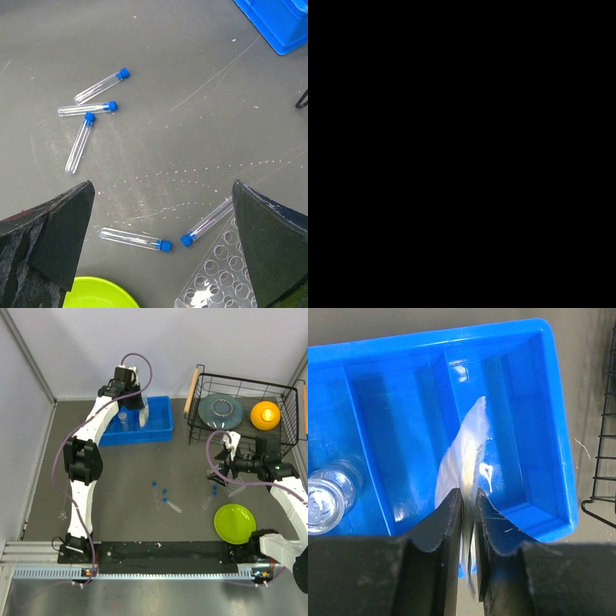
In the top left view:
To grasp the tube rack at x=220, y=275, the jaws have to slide right.
